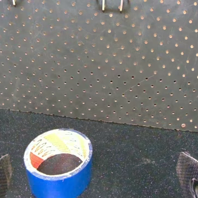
To aim the TCP right at the tape roll at x=59, y=161, is that up or down in the image?
down
The tape roll at x=59, y=161 sideways from the fingers: how far in cm? Number only. Positive means left.
6.0
how far in front of the tool tip is the tape roll at x=59, y=161, along the approach
[cm] Number only.
13.3
